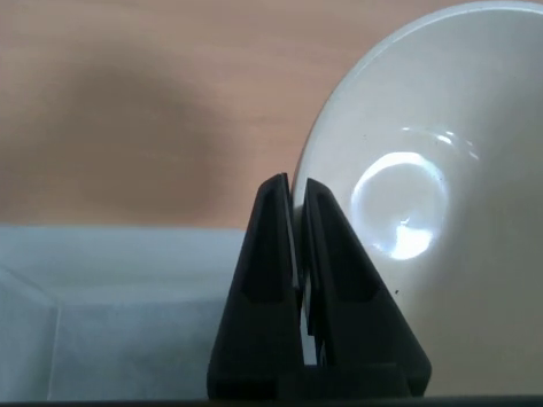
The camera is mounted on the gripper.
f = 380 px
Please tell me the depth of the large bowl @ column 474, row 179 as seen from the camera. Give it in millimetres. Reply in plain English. Approximately 169 millimeters.
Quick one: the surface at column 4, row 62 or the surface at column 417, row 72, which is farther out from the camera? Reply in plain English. The surface at column 4, row 62 is the farther one.
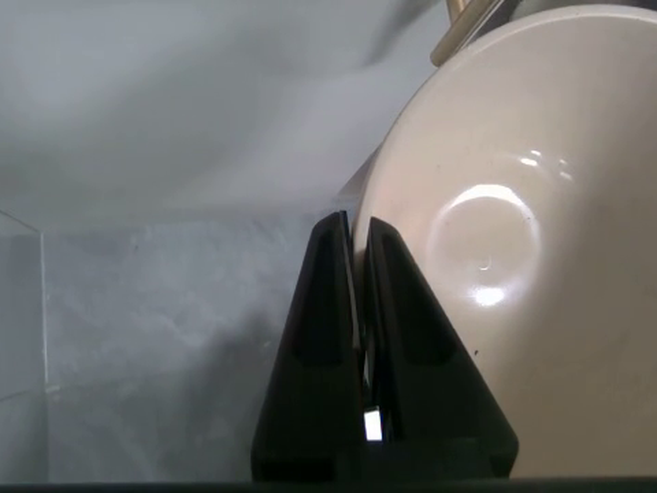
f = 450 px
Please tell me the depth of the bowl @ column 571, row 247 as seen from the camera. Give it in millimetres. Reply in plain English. Approximately 177 millimeters.
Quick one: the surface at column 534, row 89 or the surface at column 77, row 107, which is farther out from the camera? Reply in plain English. The surface at column 77, row 107 is the farther one.
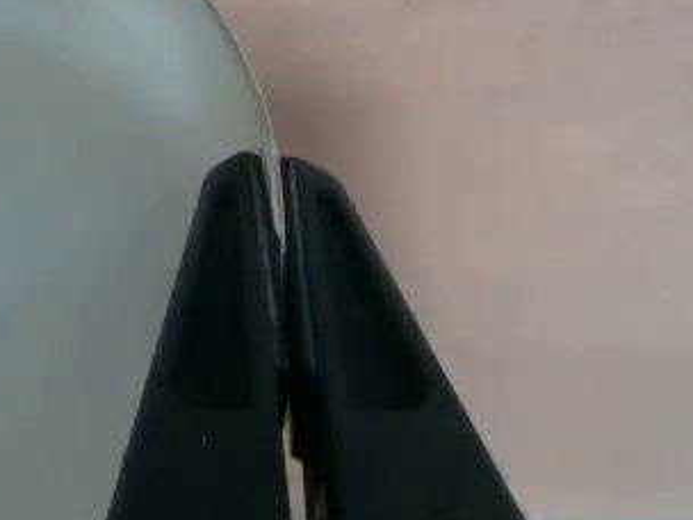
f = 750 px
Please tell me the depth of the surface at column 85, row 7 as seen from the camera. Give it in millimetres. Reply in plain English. Approximately 154 millimeters.
